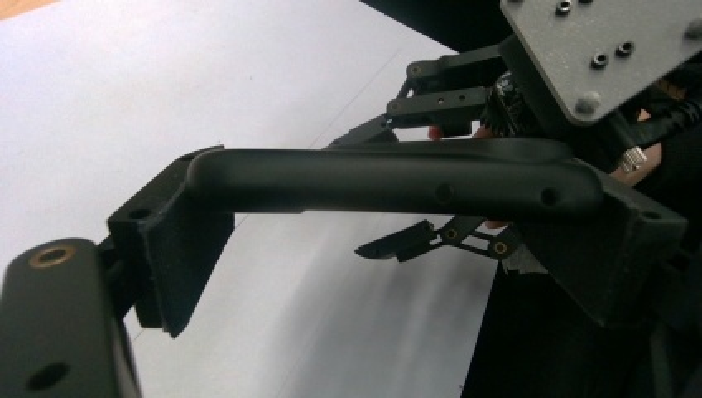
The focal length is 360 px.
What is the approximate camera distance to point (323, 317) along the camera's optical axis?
0.837 ft

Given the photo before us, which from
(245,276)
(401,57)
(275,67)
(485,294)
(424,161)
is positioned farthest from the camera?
(401,57)

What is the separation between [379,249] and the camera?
179 mm

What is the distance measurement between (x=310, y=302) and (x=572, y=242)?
20.2 cm

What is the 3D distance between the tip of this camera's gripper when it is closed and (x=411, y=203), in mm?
37

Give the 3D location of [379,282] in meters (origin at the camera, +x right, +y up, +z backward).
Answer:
(0.023, -0.065, -0.281)

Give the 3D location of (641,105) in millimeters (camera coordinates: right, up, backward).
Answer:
(121, 39, -149)

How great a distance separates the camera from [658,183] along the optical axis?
0.689 feet

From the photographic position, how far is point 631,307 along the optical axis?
0.075 meters

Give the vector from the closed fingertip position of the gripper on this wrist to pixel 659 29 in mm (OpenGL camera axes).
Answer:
(94, 50, -6)

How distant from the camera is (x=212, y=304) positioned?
9.46 inches

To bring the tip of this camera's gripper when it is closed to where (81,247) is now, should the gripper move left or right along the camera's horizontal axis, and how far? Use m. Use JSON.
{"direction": "left", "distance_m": 0.055}

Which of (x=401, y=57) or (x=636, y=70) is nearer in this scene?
(x=636, y=70)

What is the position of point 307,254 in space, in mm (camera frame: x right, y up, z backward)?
(-34, -43, -279)

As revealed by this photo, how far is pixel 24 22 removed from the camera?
33.6 centimetres

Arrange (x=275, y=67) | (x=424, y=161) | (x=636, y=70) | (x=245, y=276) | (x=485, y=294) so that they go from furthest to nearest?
(x=275, y=67) → (x=485, y=294) → (x=245, y=276) → (x=636, y=70) → (x=424, y=161)

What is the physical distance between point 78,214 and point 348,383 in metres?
0.220

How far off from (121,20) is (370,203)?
426mm

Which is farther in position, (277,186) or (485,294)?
(485,294)

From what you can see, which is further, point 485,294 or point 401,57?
point 401,57

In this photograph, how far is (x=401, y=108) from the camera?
18.9 cm

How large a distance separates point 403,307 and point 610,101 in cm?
20.8

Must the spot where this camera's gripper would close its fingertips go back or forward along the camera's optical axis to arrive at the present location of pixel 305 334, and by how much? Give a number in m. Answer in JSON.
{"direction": "forward", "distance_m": 0.137}

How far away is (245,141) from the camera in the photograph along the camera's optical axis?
12.74 inches

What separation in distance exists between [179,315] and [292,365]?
0.171 m

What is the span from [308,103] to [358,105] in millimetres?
55

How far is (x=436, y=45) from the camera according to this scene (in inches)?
19.50
